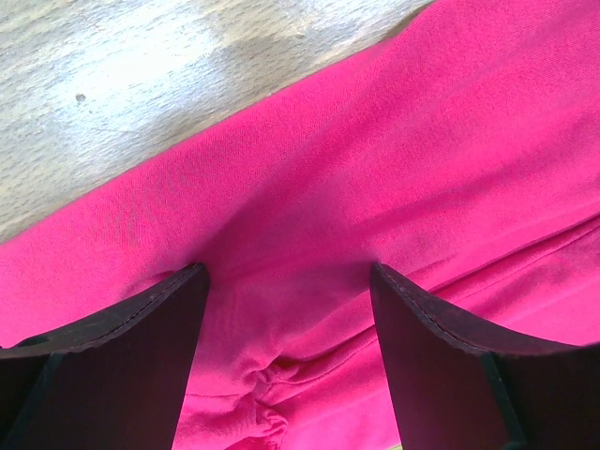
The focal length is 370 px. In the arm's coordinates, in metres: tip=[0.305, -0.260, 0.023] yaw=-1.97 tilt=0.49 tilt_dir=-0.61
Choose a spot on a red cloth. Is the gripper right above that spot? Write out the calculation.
Red cloth: pixel (436, 157)
Spot straight below the gripper: (288, 270)
Error right in the image ≈ 0.054 m
Error up in the image ≈ 0.045 m
Image right, in the arm's axes = (cos(yaw), sin(yaw)) = (cos(-1.97), sin(-1.97)) = (-0.389, -0.921)
Image up, in the arm's axes = (-sin(yaw), cos(yaw)) = (0.921, -0.389)
Move = error right × image right + error up × image up = 0.054 × (-0.389, -0.921) + 0.045 × (0.921, -0.389) = (0.020, -0.067) m
New position = tip + move = (0.305, -0.260) + (0.020, -0.067) = (0.325, -0.327) m
Length of the move = √(0.020² + (-0.067)²) = 0.070 m
Lined up (within 0.02 m)? 0.070 ≥ 0.02, so no
